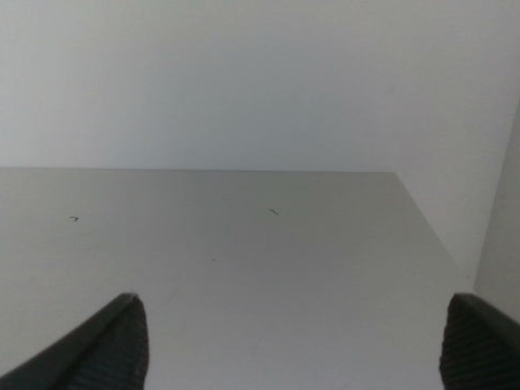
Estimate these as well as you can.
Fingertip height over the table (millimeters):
177
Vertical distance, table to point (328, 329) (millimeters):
0
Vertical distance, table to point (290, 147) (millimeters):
37
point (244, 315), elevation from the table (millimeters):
0
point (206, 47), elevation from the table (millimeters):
162
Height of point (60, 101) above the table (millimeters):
93
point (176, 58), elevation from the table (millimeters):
149
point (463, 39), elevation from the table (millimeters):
178
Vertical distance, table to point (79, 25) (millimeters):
183
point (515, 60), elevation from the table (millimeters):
154
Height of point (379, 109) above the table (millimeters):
90
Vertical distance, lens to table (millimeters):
257
